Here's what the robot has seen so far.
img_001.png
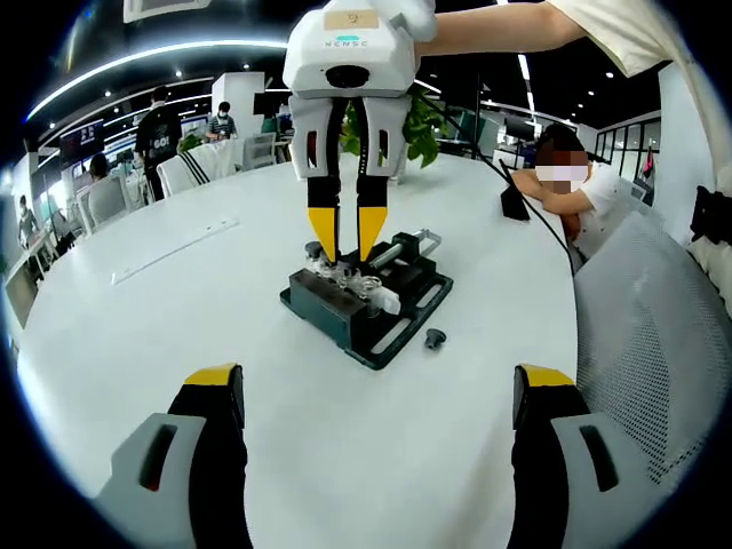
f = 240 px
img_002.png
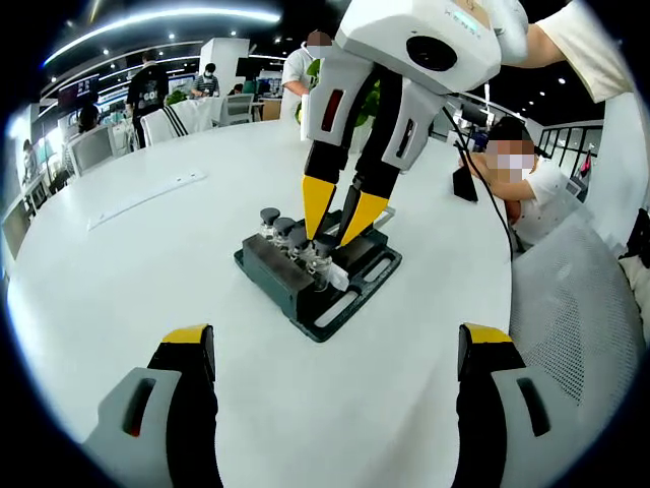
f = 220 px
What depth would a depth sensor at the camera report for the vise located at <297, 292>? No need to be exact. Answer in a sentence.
The photo places the vise located at <297, 292> at a depth of 16 centimetres.

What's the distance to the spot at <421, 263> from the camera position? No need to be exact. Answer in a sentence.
Seen from the camera, the spot at <421, 263> lies at a depth of 26 centimetres.

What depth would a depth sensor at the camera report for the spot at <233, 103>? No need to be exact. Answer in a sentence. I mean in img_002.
The spot at <233, 103> lies at roughly 215 centimetres from the camera.

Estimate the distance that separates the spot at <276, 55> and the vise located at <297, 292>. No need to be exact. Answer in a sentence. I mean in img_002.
The distance of the spot at <276, 55> from the vise located at <297, 292> is about 594 centimetres.

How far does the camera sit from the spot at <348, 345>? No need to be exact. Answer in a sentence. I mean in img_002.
By my estimate, the spot at <348, 345> is 17 centimetres from the camera.

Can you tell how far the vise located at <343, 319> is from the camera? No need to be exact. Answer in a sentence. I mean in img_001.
In camera coordinates, the vise located at <343, 319> has a depth of 18 centimetres.

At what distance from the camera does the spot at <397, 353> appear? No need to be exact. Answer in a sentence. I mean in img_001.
The depth of the spot at <397, 353> is 20 centimetres.

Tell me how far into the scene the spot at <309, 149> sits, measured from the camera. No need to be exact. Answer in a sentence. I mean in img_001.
The distance from the camera to the spot at <309, 149> is 16 centimetres.

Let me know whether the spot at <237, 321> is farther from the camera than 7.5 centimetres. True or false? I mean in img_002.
true

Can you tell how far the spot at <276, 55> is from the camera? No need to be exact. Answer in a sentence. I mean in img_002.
The camera is separated from the spot at <276, 55> by 380 centimetres.

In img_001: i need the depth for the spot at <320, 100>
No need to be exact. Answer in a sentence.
The spot at <320, 100> lies at roughly 14 centimetres from the camera.

